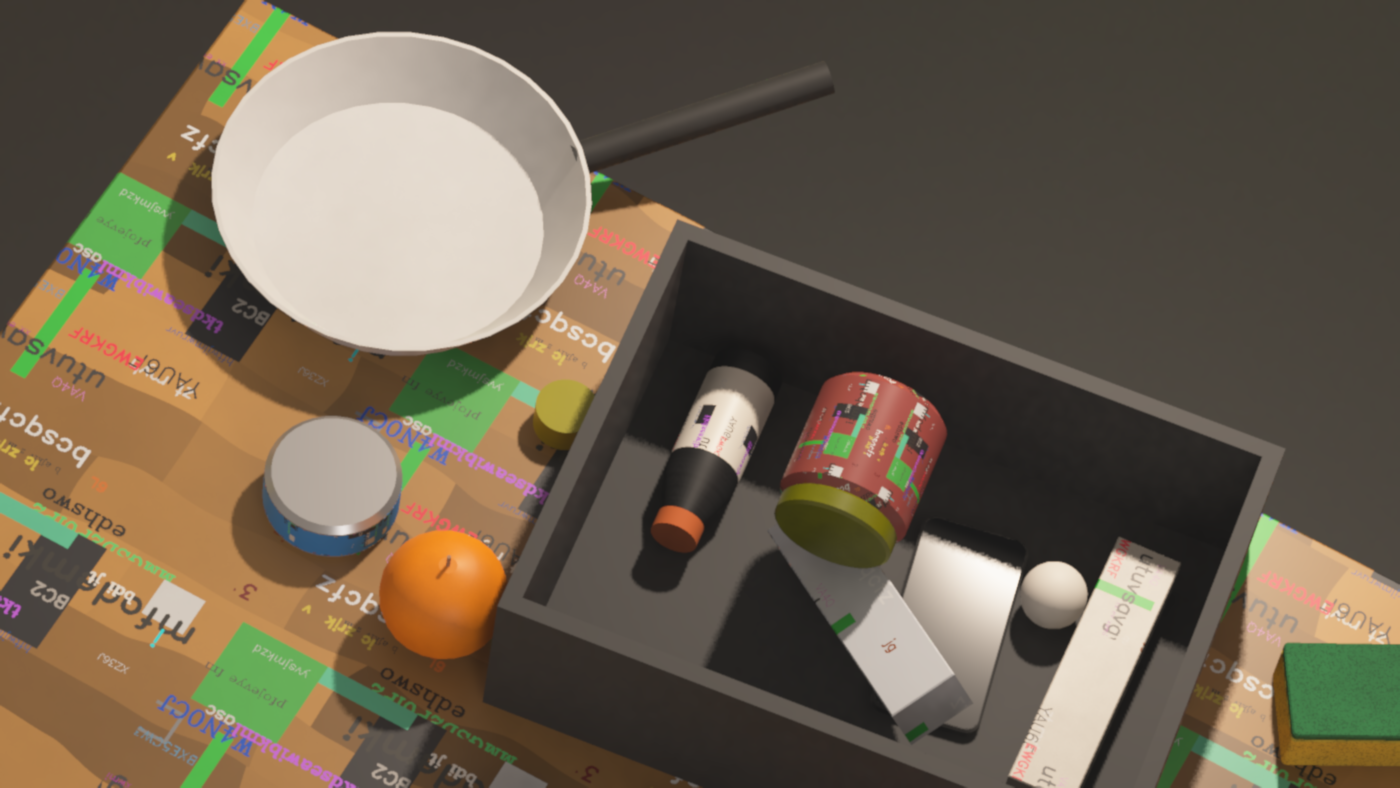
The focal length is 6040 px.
Input: Say how far the spot at pixel (706, 21) is from the spot at pixel (974, 566).
(1) 1.76 m
(2) 1.21 m
(3) 0.83 m
(4) 0.57 m
Output: (2) 1.21 m
Input: distance from camera to the spot at pixel (974, 566)?
(1) 3.75 m
(2) 2.23 m
Output: (1) 3.75 m
Input: Estimate the distance from the camera to the phone at pixel (964, 605).
(1) 3.74 m
(2) 6.07 m
(3) 9.85 m
(4) 2.30 m
Output: (1) 3.74 m
Input: Estimate, in the real 3D scene, the distance from the can at pixel (332, 486) to the cap at pixel (561, 412).
(1) 0.16 m
(2) 0.30 m
(3) 0.56 m
Output: (1) 0.16 m
Input: What distance separates the cap at pixel (561, 412) from the camera?
(1) 3.77 m
(2) 1.03 m
(3) 1.97 m
(4) 7.21 m
Output: (1) 3.77 m
Input: Is the bottle at pixel (714, 445) more than 8.6 m from where the picture was taken?
(1) Yes
(2) No
Output: (2) No
Input: The spot at pixel (774, 608) — depth?
(1) 2.18 m
(2) 3.73 m
Output: (2) 3.73 m
